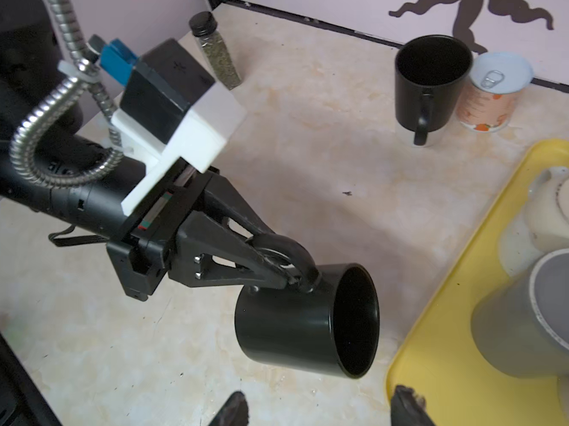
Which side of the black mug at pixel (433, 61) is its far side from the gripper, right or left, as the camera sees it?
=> right
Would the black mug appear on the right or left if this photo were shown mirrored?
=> left
